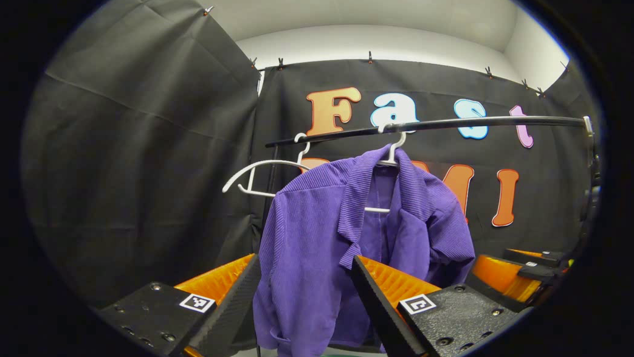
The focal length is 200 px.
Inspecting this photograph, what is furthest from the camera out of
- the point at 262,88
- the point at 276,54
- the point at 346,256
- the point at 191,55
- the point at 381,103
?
the point at 276,54

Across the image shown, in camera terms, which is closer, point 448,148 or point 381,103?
point 448,148

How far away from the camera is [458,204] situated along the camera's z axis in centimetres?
31.6

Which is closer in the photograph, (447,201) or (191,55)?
(447,201)

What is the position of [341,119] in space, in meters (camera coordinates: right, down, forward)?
(0.117, -0.306, 0.850)

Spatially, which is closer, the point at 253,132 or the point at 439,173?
the point at 439,173

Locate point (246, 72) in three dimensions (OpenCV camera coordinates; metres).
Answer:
(-0.402, -0.690, 0.907)

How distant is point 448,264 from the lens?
28.6 cm

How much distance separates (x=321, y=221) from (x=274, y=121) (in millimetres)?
810

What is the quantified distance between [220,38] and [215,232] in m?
1.051

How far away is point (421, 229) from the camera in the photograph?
27.6 cm

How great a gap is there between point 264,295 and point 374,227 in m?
0.242

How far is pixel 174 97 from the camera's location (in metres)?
0.473

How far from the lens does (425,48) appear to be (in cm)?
122.6

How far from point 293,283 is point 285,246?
0.074 m

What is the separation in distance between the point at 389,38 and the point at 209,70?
170.7 cm

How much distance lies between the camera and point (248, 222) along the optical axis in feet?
2.895

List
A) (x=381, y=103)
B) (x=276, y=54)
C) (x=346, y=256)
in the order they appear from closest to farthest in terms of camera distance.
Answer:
(x=346, y=256), (x=381, y=103), (x=276, y=54)

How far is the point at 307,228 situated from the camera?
0.982 feet

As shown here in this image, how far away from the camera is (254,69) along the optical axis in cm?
99.1

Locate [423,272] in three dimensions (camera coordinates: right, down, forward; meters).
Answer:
(0.177, 0.179, 0.250)

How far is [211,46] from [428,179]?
1.004m

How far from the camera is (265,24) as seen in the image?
1551 mm
